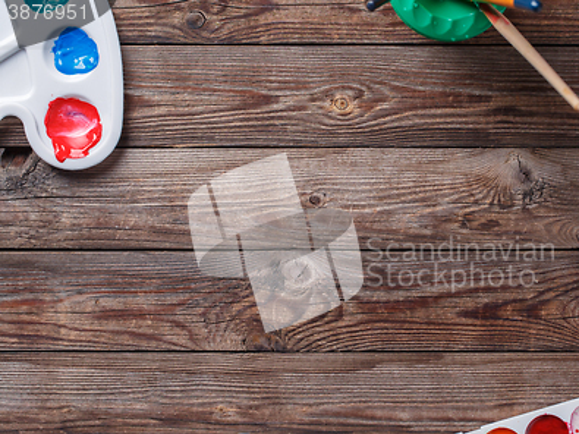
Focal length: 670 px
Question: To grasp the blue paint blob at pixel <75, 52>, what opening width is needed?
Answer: 0.025 m

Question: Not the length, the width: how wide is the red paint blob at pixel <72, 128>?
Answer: 0.030 m

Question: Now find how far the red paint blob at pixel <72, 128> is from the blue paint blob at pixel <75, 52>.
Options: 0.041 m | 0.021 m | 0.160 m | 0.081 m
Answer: 0.041 m

